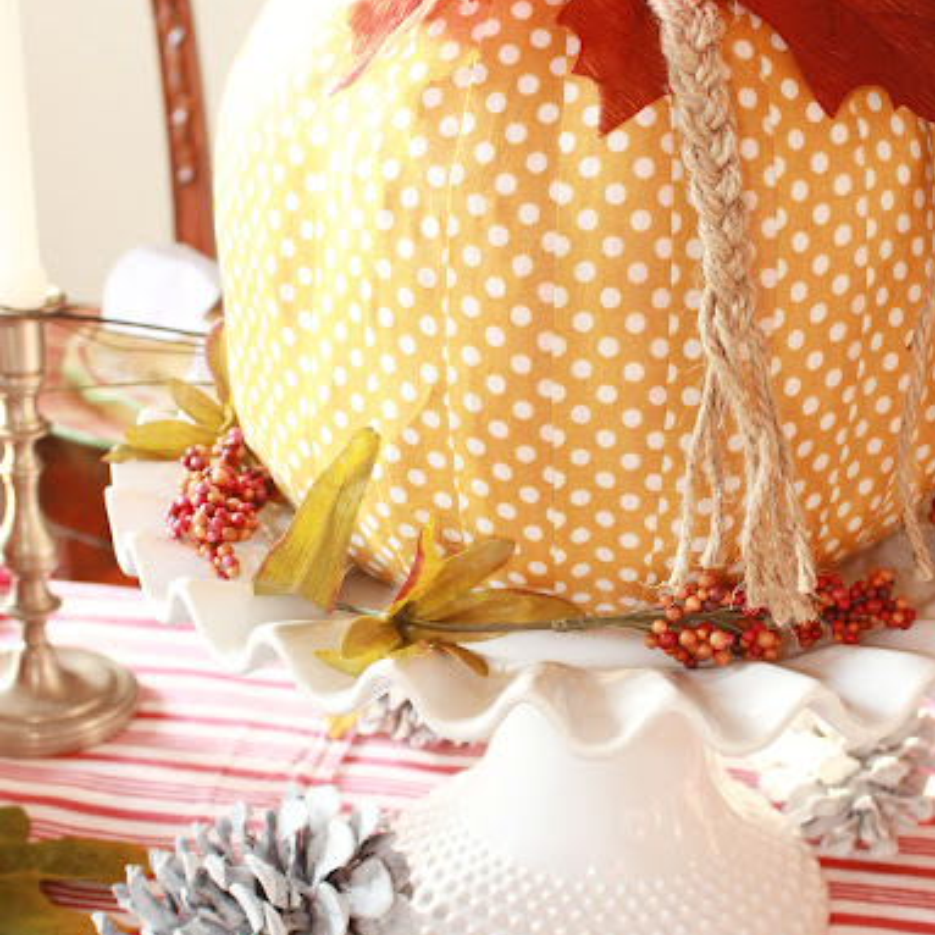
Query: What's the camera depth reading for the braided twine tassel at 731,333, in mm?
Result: 762
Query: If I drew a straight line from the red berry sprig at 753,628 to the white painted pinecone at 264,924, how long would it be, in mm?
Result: 182
